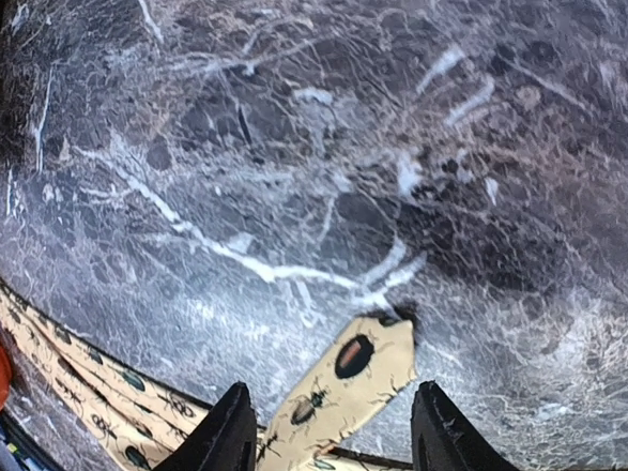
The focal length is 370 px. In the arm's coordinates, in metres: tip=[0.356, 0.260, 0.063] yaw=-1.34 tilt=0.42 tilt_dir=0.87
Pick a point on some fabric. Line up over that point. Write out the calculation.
Fabric: at (141, 420)
Where the gripper would land: (365, 332)
Gap right in the picture ~ -0.143 m
Gap up in the picture ~ -0.090 m
Picture right, in the arm's axes = (cos(yaw), sin(yaw)) = (cos(-1.34), sin(-1.34)) = (0.229, -0.973)
Picture up, in the arm's axes = (-sin(yaw), cos(yaw)) = (0.973, 0.229)
Move = gap right * picture right + gap up * picture up = -0.143 * (0.229, -0.973) + (-0.090) * (0.973, 0.229) = (-0.120, 0.119) m
Target = tip + move = (0.356, 0.260) + (-0.120, 0.119) = (0.236, 0.379) m
Distance to move = sqrt((-0.120)**2 + 0.119**2) = 0.169 m
Already lined up (within 0.02 m)? 0.169 >= 0.02, so no
